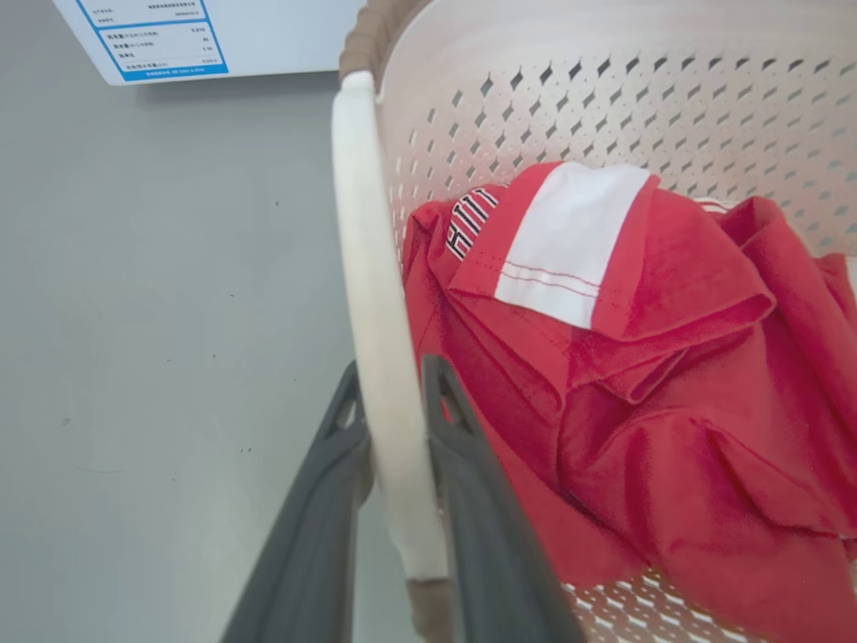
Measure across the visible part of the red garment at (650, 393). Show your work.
Actual size: about 14.5 cm
Opposite edges: (597, 583), (702, 211)
Size in pixels = sqrt((702 - 597)^2 + (583 - 211)^2) = 387 px
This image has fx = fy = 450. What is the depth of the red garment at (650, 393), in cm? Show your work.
Distance = focal length * actual size / size in pixels = 450 * 14.5 / 387 = 16.9 cm
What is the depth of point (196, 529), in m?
0.219
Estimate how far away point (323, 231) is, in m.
0.268
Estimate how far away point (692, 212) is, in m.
0.172
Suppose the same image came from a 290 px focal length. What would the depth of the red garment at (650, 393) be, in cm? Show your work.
Distance = focal length * actual size / size in pixels = 290 * 14.5 / 387 = 10.9 cm
